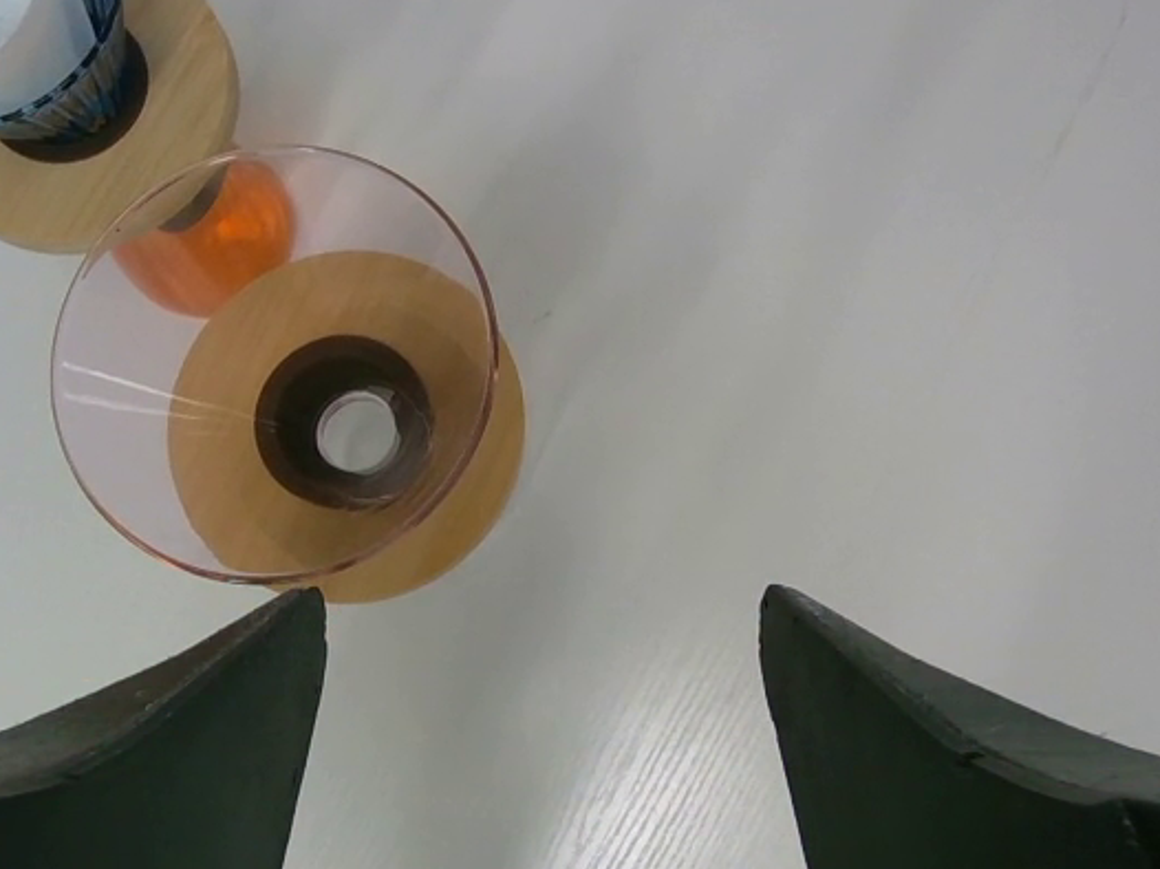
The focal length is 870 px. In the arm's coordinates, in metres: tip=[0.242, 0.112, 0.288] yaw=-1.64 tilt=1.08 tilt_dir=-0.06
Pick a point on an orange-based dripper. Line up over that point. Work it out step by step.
Orange-based dripper: at (234, 234)
Going straight down, the gripper lands at: (558, 649)
Gap right in the picture ≈ -0.094 m
Gap up in the picture ≈ 0.119 m
Picture right, in the arm's axes = (cos(yaw), sin(yaw)) = (cos(-1.64), sin(-1.64)) = (-0.069, -0.998)
Picture up, in the arm's axes = (-sin(yaw), cos(yaw)) = (0.998, -0.069)
Move = gap right × picture right + gap up × picture up = -0.094 × (-0.069, -0.998) + 0.119 × (0.998, -0.069) = (0.125, 0.086) m
Goal = tip + move = (0.242, 0.112) + (0.125, 0.086) = (0.367, 0.198) m
Distance to move = √(0.125² + 0.086²) = 0.152 m
Already lined up (within 0.02 m)? 0.152 ≥ 0.02, so no
